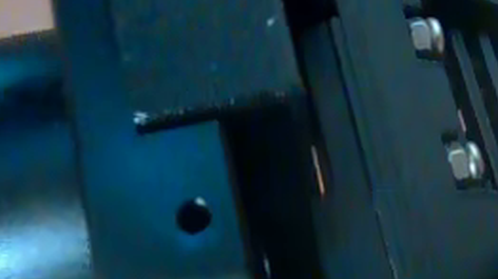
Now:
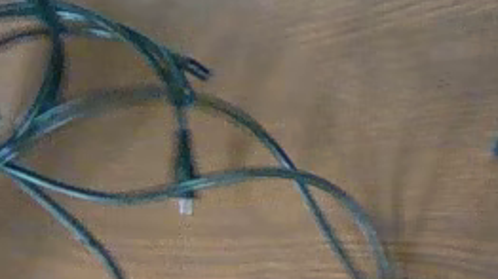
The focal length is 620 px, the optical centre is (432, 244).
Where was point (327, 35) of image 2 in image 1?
out of view
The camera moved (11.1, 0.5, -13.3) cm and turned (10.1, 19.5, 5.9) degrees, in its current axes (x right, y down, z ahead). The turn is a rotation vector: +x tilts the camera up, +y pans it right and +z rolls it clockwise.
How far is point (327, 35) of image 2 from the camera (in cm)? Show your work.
Same point in image 1: out of view, so can't triangulate
Depth ≈ 41.9 cm
